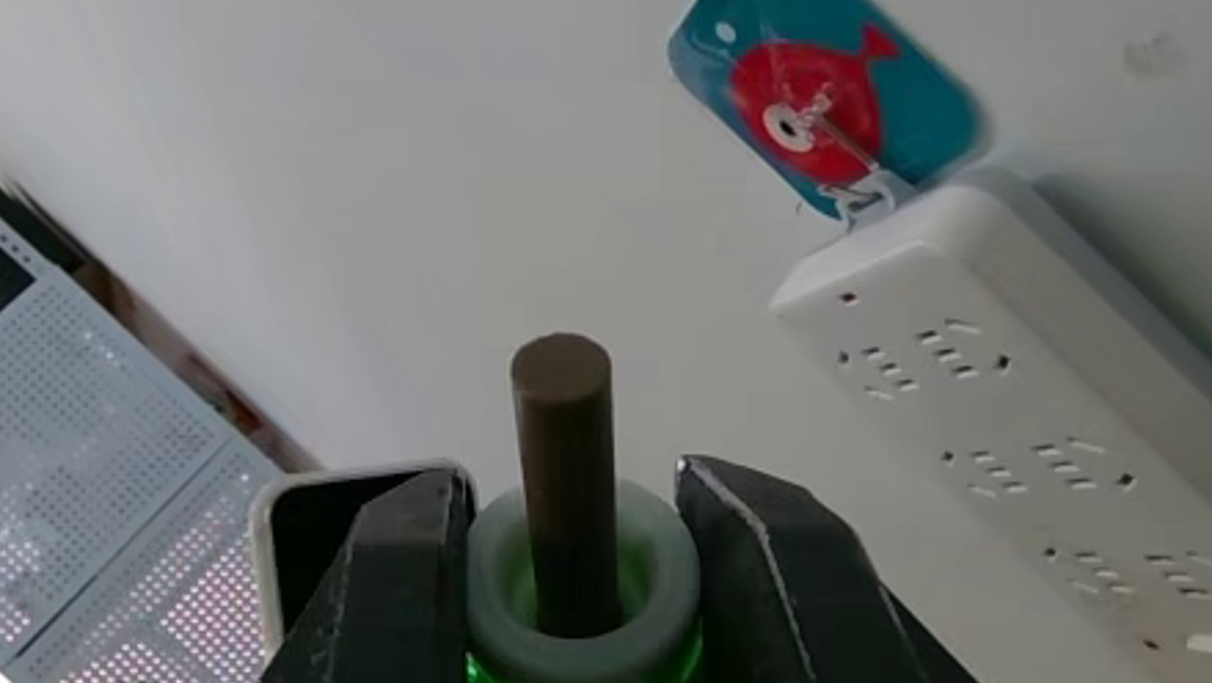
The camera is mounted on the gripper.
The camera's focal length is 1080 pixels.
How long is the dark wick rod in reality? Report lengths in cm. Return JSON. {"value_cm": 2.5}
